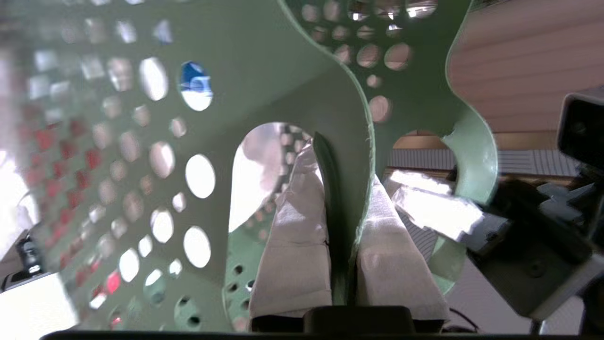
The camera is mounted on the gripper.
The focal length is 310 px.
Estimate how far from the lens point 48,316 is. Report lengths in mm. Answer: 438 mm.
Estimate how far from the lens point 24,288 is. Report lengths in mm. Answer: 418 mm.
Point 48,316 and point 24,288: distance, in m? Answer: 0.054 m.
